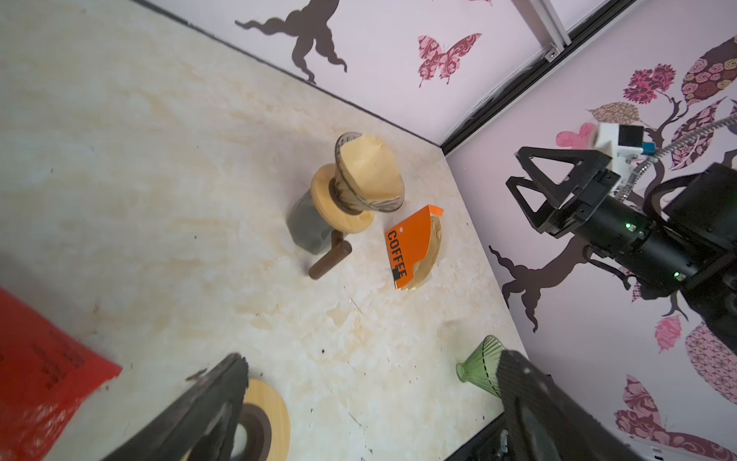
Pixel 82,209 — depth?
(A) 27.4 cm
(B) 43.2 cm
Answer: A
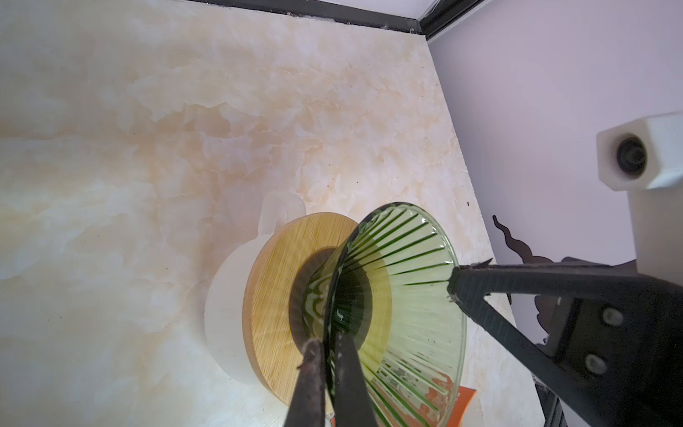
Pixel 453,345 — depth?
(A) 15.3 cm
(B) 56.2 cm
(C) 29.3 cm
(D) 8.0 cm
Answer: A
